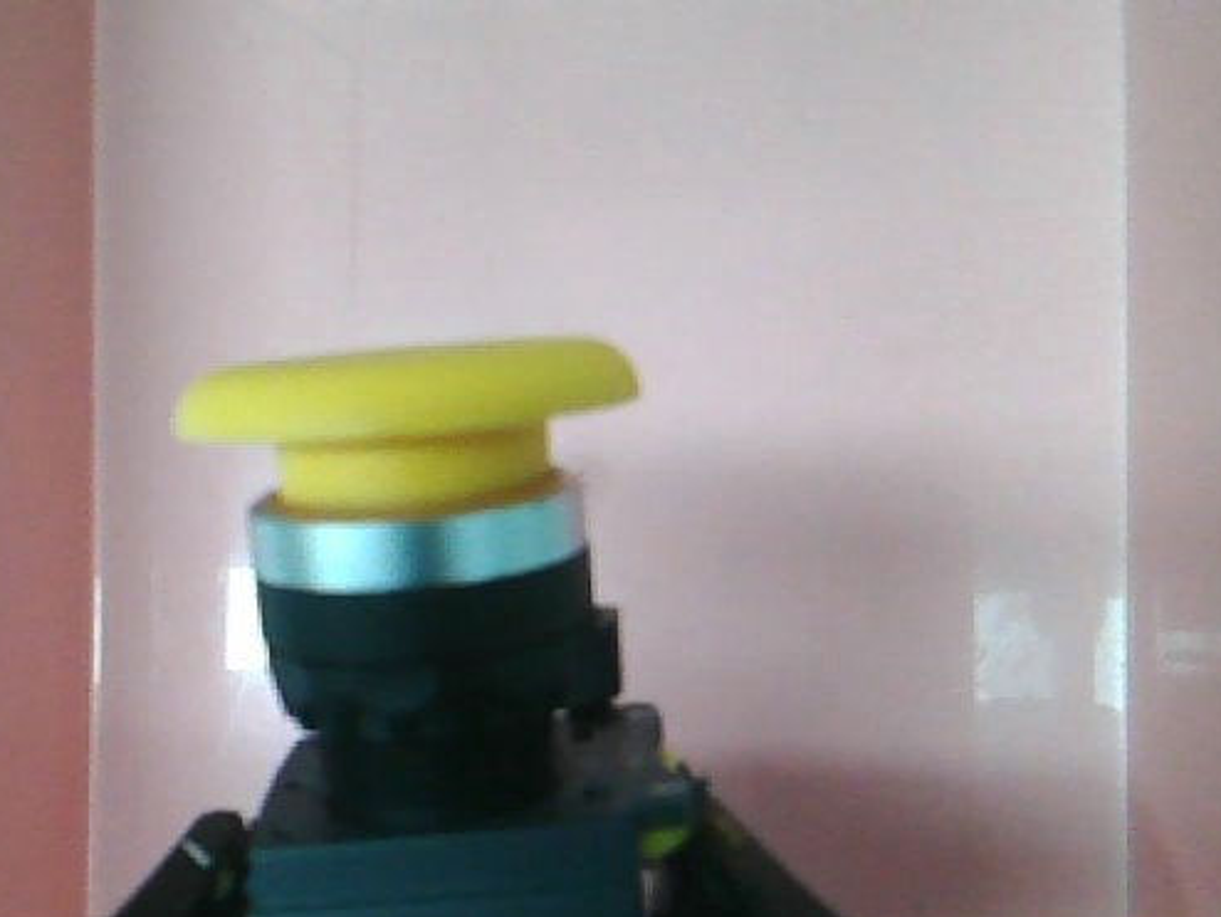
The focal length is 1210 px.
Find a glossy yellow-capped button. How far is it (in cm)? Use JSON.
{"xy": [431, 426], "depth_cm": 8.8}
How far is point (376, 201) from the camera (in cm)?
26.7
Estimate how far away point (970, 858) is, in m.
0.25
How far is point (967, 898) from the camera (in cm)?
25.2
